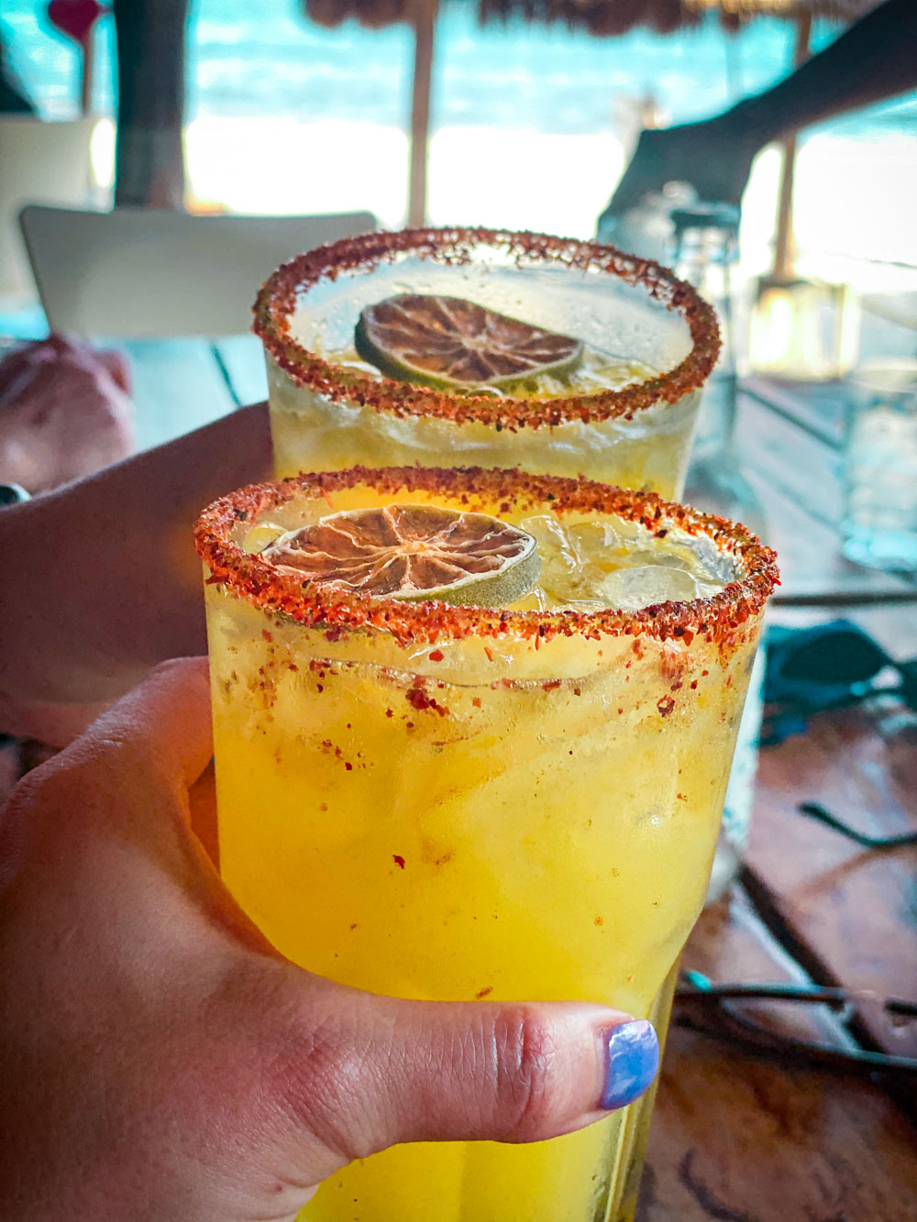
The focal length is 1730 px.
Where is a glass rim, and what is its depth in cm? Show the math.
Position in the image: (483, 622)
Opposite edges: (194, 544), (777, 578)
Span in pixels = √((777 − 194)² + (578 − 544)²) = 584 px
True span ≈ 8.4 cm
Distance = focal length × true span / span in pixels = 1730 × 8.4 / 584 = 24.9 cm
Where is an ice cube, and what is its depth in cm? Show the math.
Position in the image: (646, 587)
Opposite edges: (596, 591), (696, 583)
Span in pixels = √((696 − 596)² + (591 − 583)²) = 100 px
True span ≈ 1.6 cm
Distance = focal length × true span / span in pixels = 1730 × 1.6 / 100 = 27.7 cm
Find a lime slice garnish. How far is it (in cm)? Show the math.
Position in the image: (414, 554)
Opposite edges: (270, 546), (541, 564)
Span in pixels = √((541 − 270)² + (564 − 546)²) = 272 px
True span ≈ 4.2 cm
Distance = focal length × true span / span in pixels = 1730 × 4.2 / 272 = 26.7 cm
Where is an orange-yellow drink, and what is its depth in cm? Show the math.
Position in the image: (486, 358)
Opposite edges: (266, 344), (710, 369)
Span in pixels = √((710 − 266)² + (369 − 344)²) = 445 px
True span ≈ 9.2 cm
Distance = focal length × true span / span in pixels = 1730 × 9.2 / 445 = 35.8 cm
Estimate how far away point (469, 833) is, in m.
0.260
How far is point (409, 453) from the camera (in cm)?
33.0
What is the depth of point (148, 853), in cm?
28.2
